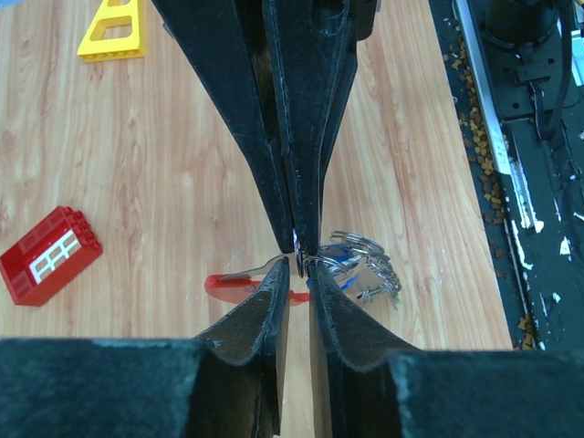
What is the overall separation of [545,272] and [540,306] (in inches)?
1.16

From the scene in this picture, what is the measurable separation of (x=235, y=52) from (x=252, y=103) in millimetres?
13

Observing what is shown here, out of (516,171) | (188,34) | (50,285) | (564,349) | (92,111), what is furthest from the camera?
(92,111)

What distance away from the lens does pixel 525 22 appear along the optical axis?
13.96 inches

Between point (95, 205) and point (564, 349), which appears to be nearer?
point (564, 349)

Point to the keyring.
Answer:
(353, 245)

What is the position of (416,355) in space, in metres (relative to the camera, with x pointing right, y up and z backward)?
(0.011, -0.012, -0.033)

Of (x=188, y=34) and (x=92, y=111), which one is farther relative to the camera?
(x=92, y=111)

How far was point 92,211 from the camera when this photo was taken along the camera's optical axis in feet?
1.548

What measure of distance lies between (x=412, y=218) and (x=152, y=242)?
0.278 metres

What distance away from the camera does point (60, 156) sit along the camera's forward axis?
0.509 metres

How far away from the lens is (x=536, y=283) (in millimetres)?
330

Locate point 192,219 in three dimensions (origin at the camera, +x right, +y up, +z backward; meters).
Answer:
(-0.109, -0.001, -0.434)

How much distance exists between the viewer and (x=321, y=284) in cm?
11.5

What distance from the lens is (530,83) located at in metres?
0.368

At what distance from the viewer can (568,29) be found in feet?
1.148

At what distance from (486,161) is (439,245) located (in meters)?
0.100

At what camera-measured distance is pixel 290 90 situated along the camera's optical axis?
102mm
